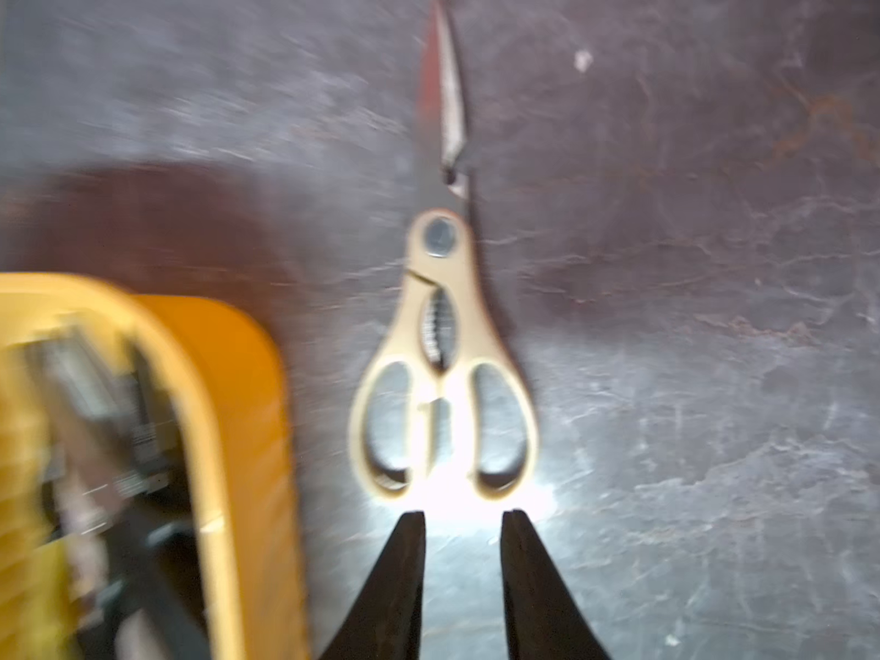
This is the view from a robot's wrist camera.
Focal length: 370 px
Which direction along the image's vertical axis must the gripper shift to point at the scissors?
Move up in the image.
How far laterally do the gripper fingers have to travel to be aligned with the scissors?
Roughly 1 cm to the left for the scissors.
